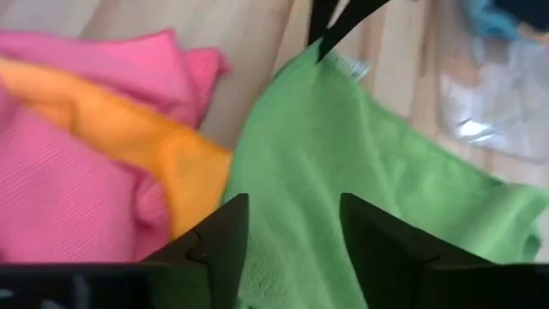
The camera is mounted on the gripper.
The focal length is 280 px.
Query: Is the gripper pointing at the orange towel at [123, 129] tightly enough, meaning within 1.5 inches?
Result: No
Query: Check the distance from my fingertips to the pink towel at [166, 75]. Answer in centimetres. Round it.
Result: 14 centimetres
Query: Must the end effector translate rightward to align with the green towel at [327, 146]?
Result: Yes
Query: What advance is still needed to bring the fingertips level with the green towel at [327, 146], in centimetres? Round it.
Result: 9 centimetres
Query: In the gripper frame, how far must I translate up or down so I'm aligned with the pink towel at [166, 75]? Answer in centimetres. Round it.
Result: 4 centimetres up
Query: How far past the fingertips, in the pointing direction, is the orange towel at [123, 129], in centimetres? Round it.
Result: 4 centimetres
